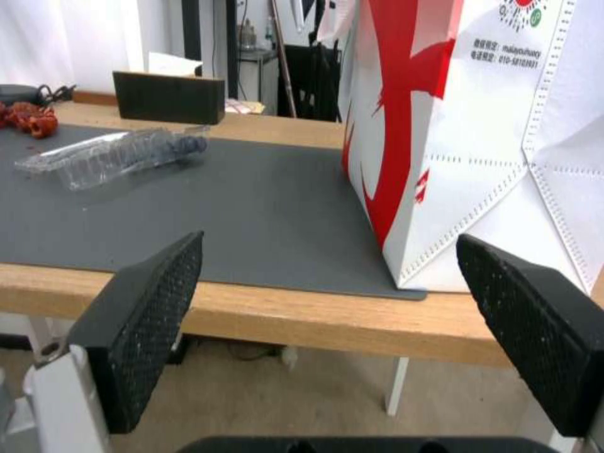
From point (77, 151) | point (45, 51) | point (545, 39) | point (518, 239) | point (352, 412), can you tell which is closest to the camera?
point (545, 39)

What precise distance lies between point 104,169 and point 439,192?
427 millimetres

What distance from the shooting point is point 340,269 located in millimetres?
297

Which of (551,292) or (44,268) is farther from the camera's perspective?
(44,268)

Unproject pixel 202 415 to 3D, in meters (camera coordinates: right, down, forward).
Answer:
(-0.345, 0.477, 1.035)

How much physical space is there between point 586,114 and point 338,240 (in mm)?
223

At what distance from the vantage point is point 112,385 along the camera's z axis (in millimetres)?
71

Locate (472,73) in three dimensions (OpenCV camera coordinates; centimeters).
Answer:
(12.2, -8.5, 21.9)

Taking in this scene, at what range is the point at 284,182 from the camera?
0.469 m

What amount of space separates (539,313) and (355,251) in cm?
24.7

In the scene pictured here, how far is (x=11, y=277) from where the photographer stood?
0.842 ft

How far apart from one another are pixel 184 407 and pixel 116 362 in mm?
1139

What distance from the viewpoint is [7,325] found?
3.782 feet

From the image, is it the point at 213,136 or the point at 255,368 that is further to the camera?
the point at 255,368

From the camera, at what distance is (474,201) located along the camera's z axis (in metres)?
0.251

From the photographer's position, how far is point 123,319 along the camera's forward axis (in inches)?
2.98

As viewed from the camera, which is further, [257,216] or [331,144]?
[331,144]

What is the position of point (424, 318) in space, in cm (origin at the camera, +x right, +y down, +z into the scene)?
(9.9, 5.6, 25.1)

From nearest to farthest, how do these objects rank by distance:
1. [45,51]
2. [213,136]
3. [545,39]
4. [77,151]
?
1. [545,39]
2. [77,151]
3. [213,136]
4. [45,51]

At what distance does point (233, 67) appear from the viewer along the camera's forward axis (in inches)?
56.13

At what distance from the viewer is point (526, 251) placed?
269 millimetres

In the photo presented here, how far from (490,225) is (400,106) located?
0.109 metres

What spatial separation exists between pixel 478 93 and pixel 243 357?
3.828ft
